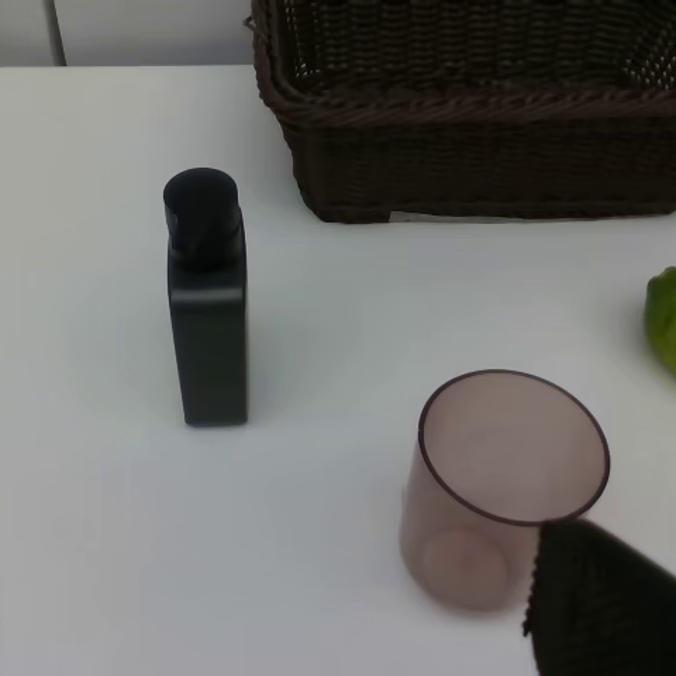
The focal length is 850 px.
Should the gripper move to the right or to the left in order to pull away from the dark pump bottle at (x=206, y=303)?
Answer:
right
If the robot picked up the dark brown basket at (x=469, y=154), would it need to carry it left or right to reach the dark pump bottle at (x=206, y=303)?
Answer:
left
The gripper should back off from the mauve cup at (x=504, y=486); which way should it move sideways?
Answer:
left
Considering only the image's vertical axis, to reach the mauve cup at (x=504, y=486), which way does the dark brown basket at (x=469, y=154) need to move?
Answer:
down
Considering only the image's vertical axis, to reach the dark pump bottle at (x=206, y=303), which way does the dark brown basket at (x=469, y=154) need to move?
Answer:
down
i'm wondering: would 5 inches forward take the fingertips past the dark pump bottle at (x=206, y=303)? Return a boolean.
Answer:
False
